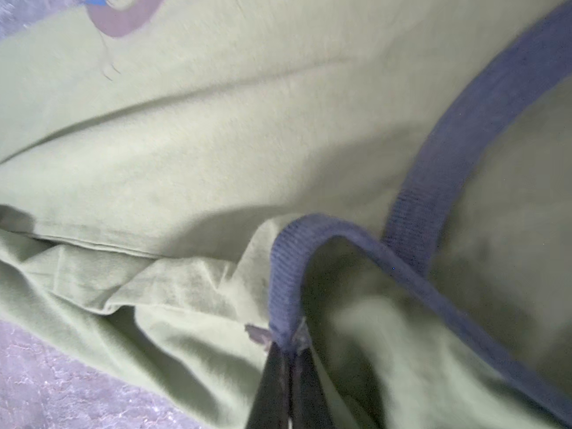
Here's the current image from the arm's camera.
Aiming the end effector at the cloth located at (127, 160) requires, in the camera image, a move up.
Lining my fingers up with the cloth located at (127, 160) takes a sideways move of four inches to the left.
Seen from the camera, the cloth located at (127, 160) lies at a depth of seven inches.
